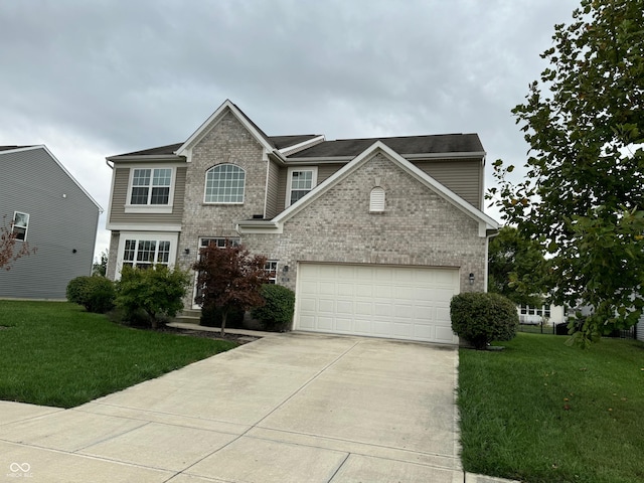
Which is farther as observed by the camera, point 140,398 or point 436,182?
point 436,182

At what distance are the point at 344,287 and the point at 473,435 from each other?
928 cm

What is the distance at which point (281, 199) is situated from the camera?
17.9 meters

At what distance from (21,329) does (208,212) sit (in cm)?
764

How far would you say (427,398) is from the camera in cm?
704

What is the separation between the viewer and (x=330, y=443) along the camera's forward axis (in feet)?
16.5

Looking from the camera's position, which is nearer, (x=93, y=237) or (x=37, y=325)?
(x=37, y=325)

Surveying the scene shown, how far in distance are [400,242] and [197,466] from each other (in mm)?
10570

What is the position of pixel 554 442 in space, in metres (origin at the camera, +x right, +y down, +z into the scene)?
(2.67, 2.30, 5.03)

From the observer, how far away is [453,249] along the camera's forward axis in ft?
43.8

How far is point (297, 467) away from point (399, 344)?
28.8ft

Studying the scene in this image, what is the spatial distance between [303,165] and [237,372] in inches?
434

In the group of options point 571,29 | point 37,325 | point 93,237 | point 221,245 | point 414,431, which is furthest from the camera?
point 93,237

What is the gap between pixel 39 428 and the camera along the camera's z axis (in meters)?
5.00

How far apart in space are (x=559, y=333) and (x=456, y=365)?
72.3 feet

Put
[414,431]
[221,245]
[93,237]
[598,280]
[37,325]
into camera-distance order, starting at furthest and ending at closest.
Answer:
1. [93,237]
2. [221,245]
3. [37,325]
4. [414,431]
5. [598,280]

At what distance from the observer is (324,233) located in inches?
578

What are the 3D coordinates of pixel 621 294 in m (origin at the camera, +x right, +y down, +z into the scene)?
(3.03, 0.53, 4.45)

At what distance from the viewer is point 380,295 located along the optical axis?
14.0 meters

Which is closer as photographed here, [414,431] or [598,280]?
[598,280]

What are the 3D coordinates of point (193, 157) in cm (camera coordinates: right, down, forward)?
(-513, -336, 1758)

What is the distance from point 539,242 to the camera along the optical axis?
5.72m

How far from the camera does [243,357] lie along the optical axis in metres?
9.76
